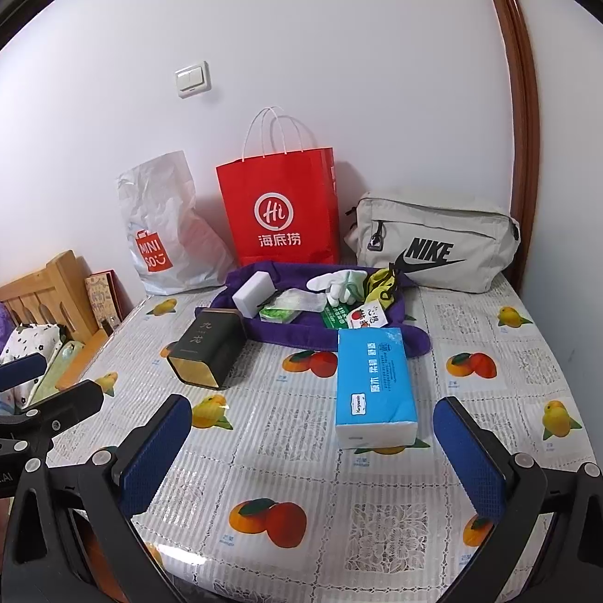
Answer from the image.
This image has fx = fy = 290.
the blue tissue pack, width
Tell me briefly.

Close to 8.3 centimetres.

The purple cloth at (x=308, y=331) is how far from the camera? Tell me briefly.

Roughly 43.8 centimetres.

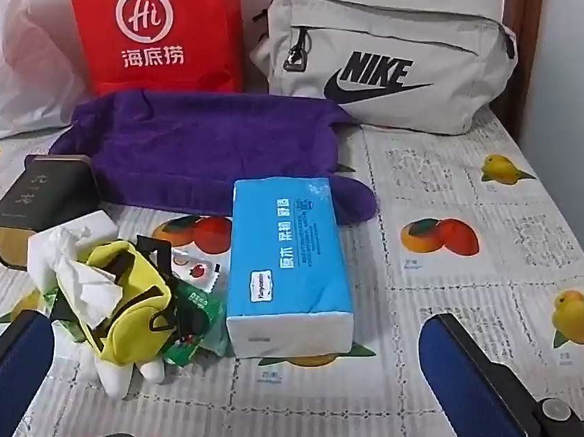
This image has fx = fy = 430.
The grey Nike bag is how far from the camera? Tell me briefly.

Roughly 51.5 centimetres.

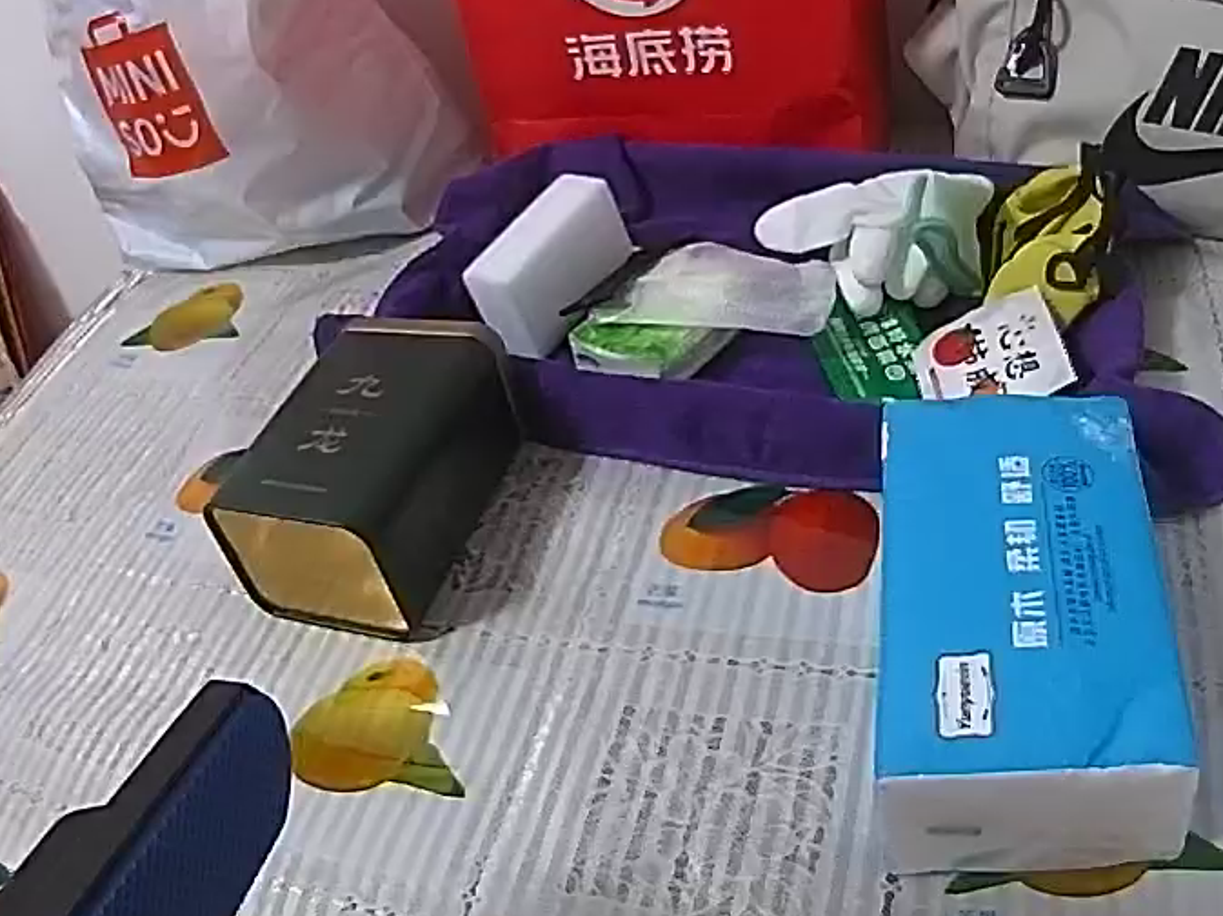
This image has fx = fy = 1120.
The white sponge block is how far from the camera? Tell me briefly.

Roughly 51.5 centimetres.

